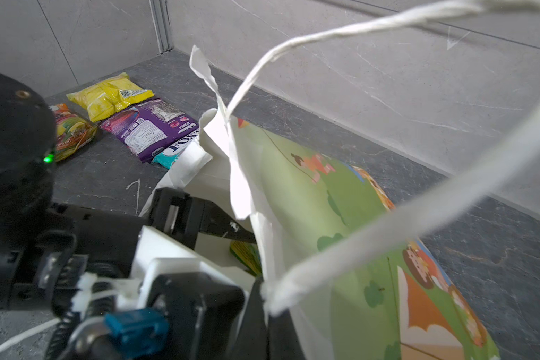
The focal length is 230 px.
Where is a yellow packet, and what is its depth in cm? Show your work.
Pixel: (104, 99)
Edges: (104, 80), (117, 112)
Size in pixels = √((117 − 104)² + (112 − 80)²) = 35 px
Real size ≈ 7.4 cm
Depth = focal length × real size / size in pixels = 230 × 7.4 / 35 = 48.6 cm
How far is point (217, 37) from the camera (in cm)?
65.9
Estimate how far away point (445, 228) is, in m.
0.382
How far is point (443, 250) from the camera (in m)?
0.355
